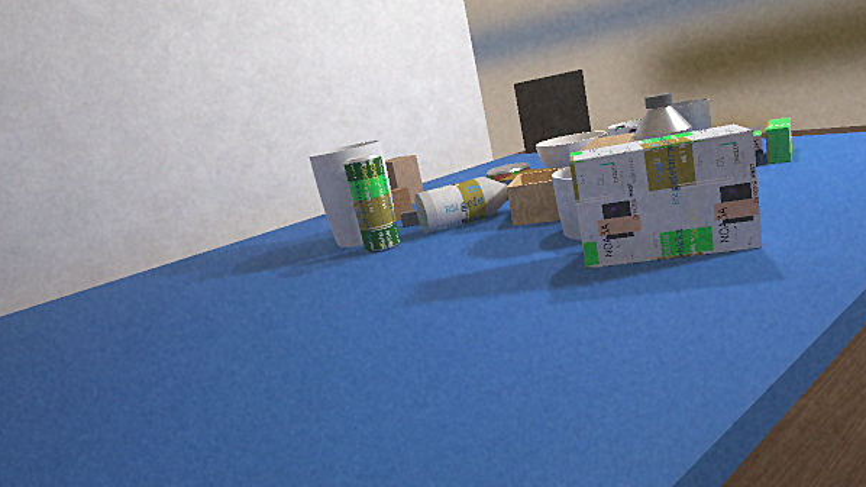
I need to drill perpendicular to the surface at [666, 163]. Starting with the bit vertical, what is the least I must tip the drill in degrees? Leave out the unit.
90
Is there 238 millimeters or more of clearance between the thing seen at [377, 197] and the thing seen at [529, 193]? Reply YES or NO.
NO
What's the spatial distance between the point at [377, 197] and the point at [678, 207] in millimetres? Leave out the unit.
392
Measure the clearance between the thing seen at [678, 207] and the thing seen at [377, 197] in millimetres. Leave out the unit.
284
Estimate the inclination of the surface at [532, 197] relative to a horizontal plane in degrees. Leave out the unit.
90
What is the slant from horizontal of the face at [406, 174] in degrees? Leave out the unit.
90
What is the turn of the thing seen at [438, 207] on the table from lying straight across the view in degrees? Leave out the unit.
17
